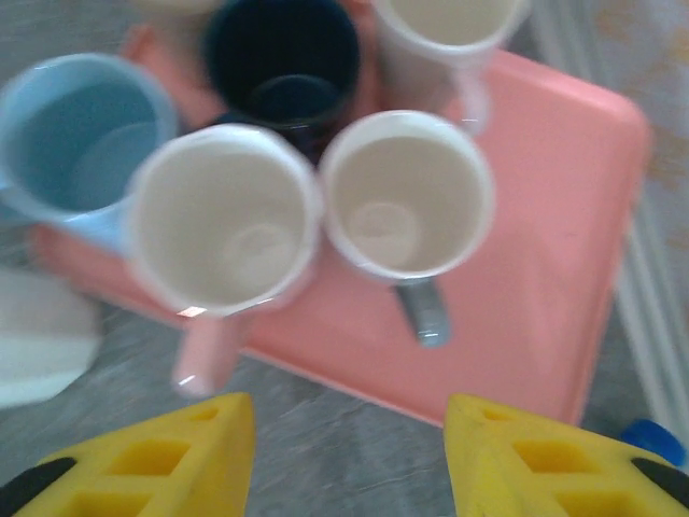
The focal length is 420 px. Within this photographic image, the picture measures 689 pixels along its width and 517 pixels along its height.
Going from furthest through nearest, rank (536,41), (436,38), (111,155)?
(536,41)
(111,155)
(436,38)

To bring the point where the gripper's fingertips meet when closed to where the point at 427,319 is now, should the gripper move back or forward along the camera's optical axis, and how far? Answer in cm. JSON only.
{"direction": "forward", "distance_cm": 11.0}

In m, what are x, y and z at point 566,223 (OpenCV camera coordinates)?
(0.158, -0.023, 0.303)

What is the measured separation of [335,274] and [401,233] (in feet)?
0.18

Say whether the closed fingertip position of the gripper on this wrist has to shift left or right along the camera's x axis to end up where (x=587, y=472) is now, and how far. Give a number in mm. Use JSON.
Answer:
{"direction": "right", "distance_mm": 36}

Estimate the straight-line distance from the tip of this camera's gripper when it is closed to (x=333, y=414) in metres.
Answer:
0.20

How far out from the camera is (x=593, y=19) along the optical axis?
1.235 feet

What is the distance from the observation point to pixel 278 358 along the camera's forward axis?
277 millimetres

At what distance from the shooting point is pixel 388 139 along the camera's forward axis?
8.30 inches

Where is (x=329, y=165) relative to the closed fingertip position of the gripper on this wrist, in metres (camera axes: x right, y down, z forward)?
(-0.009, -0.077, 0.103)

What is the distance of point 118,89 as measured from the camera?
0.777ft

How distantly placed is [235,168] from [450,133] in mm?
104

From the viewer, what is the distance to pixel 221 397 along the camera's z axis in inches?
3.40

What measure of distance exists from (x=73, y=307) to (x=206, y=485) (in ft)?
0.81

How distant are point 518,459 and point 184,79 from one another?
0.33 meters

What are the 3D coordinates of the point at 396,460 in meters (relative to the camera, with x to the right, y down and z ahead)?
(0.031, 0.134, 0.274)

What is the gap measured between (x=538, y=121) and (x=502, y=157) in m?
0.04

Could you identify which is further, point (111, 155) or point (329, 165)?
point (111, 155)

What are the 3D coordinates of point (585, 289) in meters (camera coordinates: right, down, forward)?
(0.166, 0.024, 0.294)

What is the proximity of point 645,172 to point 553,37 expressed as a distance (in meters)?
0.14

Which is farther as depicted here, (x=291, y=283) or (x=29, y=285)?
(x=29, y=285)

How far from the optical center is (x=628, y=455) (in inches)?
2.53

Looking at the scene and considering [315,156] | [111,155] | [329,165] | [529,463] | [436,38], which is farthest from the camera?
[111,155]

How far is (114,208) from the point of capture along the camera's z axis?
8.08 inches

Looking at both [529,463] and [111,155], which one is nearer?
[529,463]

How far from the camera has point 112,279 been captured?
281 millimetres

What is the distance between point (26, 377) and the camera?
224 millimetres
